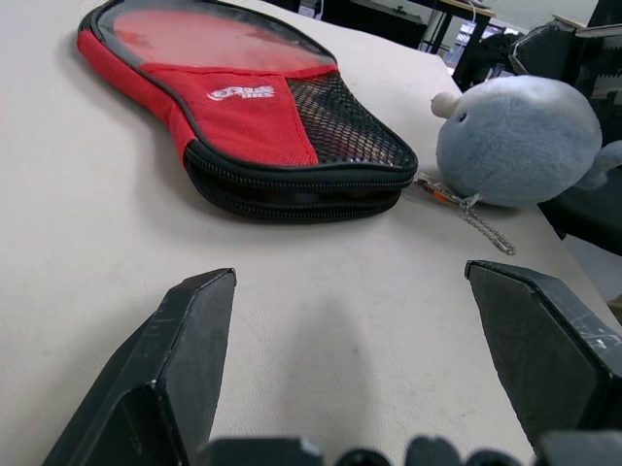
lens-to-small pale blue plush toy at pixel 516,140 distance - 18.1 cm
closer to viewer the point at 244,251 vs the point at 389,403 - the point at 389,403
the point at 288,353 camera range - 12.0 cm
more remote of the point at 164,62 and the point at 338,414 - the point at 164,62
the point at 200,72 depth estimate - 20.5 cm
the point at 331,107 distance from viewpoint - 21.6 cm
